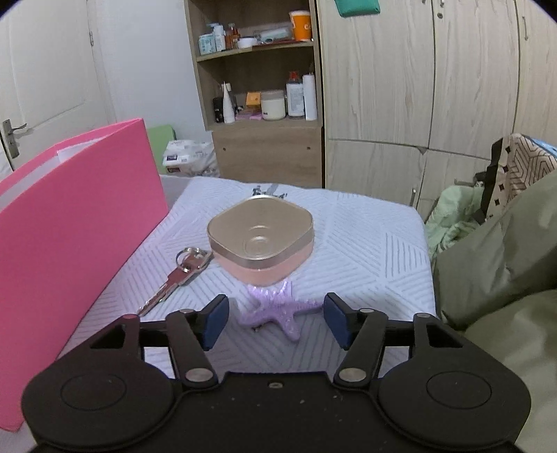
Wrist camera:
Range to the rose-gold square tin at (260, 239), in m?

Approximately 0.19 metres.

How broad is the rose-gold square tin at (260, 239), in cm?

Approximately 8 centimetres.

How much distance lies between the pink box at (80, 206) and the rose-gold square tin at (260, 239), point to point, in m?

Approximately 0.14 metres.

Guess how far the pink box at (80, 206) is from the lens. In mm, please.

Approximately 158 millimetres.

